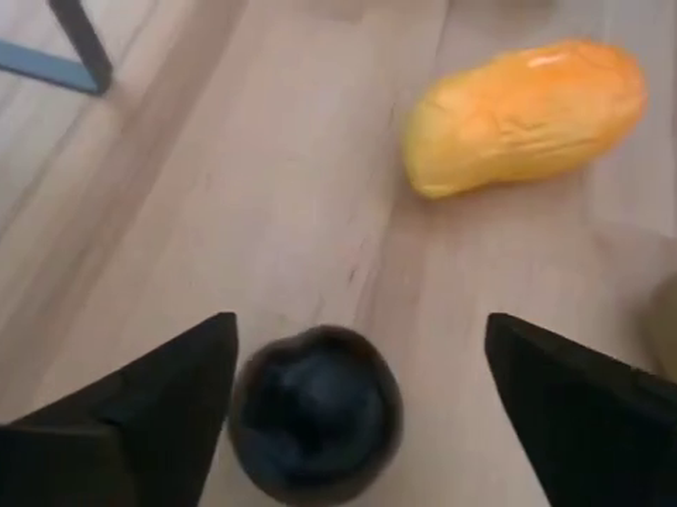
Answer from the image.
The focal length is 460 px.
Looking at this photo, what's the depth of the black ball at pixel (315, 416)? Tell me briefly. Answer: I'd estimate 13.3 centimeters.
Does the yellow fruit at pixel (519, 119) fit in 3.9 centimeters of space side to side? Answer: nope
Report the longest visible dimension of the yellow fruit at pixel (519, 119). Tell me briefly. Answer: About 11.0 centimeters, I think.
Judging from the image, how far is the black ball at pixel (315, 416) from the yellow fruit at pixel (519, 119)? Tell me briefly. Answer: Close to 14.3 centimeters.
If I'm looking through this camera, how far away is the yellow fruit at pixel (519, 119)? Tell me briefly. Answer: The camera is 18.6 centimeters from the yellow fruit at pixel (519, 119).
